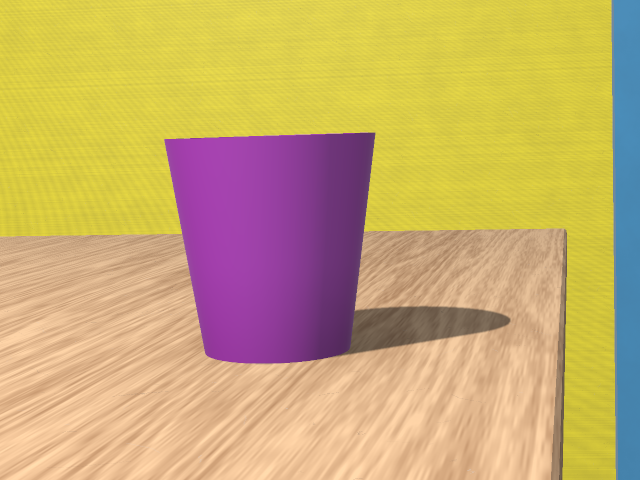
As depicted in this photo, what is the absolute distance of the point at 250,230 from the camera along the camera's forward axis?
0.45 metres

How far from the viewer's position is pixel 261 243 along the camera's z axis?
45.0cm

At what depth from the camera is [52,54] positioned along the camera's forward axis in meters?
3.04

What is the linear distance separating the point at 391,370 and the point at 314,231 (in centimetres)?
6.1

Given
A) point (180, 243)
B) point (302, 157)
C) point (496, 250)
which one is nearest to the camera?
point (302, 157)

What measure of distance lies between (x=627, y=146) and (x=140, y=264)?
0.79 metres

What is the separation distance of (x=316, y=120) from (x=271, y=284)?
2560 millimetres

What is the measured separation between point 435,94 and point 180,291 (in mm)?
2338

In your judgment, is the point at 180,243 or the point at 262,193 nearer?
the point at 262,193

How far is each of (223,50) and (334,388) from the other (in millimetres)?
2652

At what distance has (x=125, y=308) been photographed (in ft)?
2.04

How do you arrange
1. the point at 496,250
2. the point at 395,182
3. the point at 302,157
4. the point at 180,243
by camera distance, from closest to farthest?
the point at 302,157, the point at 496,250, the point at 180,243, the point at 395,182

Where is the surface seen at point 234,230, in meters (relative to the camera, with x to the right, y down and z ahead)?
(-0.033, -0.004, 0.451)

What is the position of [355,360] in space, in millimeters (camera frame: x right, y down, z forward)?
(14, 47, 463)

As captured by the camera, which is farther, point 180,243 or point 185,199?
point 180,243

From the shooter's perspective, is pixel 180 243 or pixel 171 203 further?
pixel 171 203

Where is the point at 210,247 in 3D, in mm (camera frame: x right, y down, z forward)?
(-43, 3, 459)

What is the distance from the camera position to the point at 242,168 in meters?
0.44

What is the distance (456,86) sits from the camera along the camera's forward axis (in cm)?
295.2

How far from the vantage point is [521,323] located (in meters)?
0.54

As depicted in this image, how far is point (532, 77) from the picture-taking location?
2932 millimetres

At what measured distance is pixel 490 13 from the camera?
9.603 feet

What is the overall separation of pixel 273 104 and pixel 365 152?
255.6 centimetres
